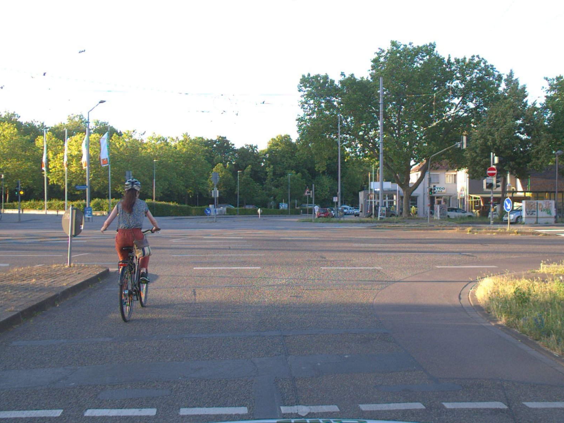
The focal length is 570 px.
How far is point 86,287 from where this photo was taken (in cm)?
1011

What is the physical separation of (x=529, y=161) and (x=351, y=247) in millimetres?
35827

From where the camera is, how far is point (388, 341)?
6.48 m

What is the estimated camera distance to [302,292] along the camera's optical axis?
10.1 m

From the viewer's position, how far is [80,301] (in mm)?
8772

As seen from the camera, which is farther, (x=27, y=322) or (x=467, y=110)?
(x=467, y=110)

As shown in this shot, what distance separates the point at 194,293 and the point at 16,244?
11.4 m

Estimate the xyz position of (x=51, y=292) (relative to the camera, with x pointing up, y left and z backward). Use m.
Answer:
(-1.18, 3.54, -8.81)

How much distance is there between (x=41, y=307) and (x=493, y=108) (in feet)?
155

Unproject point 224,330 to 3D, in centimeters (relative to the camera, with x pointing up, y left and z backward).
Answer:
(-136, 69, -683)

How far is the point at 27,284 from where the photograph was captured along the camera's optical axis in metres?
9.49

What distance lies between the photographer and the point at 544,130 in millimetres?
57685

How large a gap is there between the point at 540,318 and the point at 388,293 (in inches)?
132

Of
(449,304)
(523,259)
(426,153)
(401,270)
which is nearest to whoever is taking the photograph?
(449,304)

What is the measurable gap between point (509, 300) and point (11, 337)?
246 inches

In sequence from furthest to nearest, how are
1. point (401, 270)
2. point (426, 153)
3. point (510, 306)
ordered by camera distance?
point (426, 153), point (401, 270), point (510, 306)

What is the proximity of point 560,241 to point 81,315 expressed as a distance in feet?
59.9

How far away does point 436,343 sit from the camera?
6414 mm

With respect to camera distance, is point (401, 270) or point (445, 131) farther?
point (445, 131)

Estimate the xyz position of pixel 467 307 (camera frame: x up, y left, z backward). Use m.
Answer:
(-1.40, -2.85, -8.67)

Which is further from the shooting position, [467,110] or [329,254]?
[467,110]

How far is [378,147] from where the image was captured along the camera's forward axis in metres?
60.7

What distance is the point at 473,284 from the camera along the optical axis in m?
11.0
